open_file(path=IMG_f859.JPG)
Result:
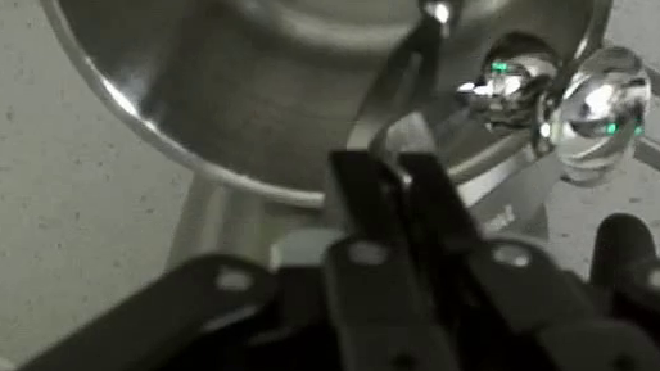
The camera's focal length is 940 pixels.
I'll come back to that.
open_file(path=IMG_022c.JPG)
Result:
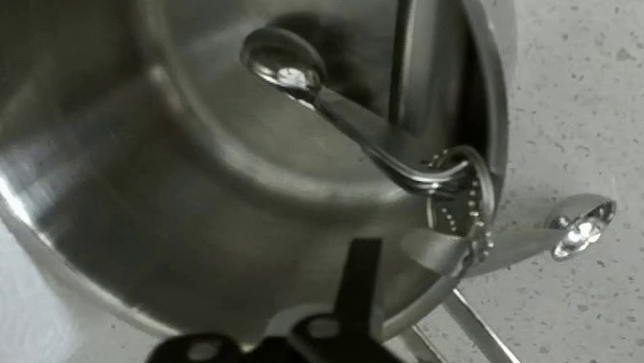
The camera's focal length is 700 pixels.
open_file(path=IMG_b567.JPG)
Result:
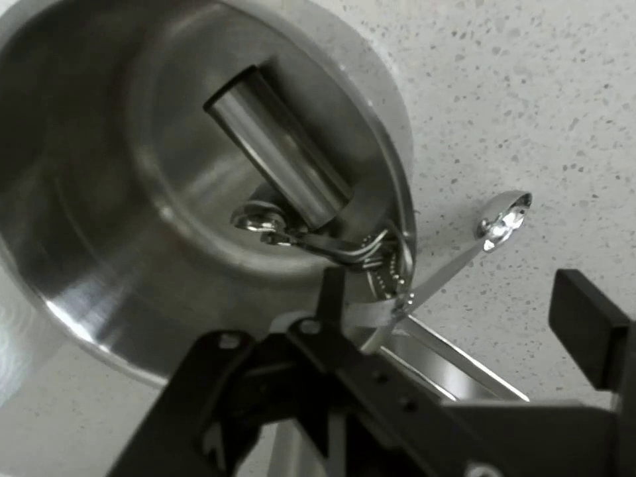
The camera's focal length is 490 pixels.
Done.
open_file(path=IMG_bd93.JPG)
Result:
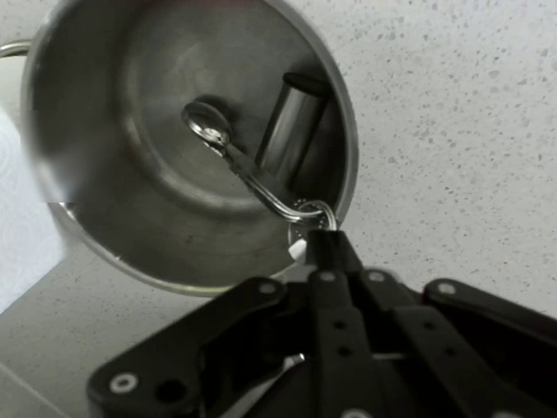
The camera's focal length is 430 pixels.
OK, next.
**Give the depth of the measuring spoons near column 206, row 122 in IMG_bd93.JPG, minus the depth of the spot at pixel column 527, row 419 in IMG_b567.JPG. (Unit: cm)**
18.6 cm

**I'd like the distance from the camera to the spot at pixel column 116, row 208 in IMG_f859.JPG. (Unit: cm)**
48.6 cm

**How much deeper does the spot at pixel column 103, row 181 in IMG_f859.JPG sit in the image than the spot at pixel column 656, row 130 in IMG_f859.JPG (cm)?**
8.1 cm

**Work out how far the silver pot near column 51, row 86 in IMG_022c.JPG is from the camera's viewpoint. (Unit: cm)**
26.2 cm

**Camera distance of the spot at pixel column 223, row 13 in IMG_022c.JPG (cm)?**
29.4 cm

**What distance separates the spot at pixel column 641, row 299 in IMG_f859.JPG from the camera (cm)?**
12.4 cm

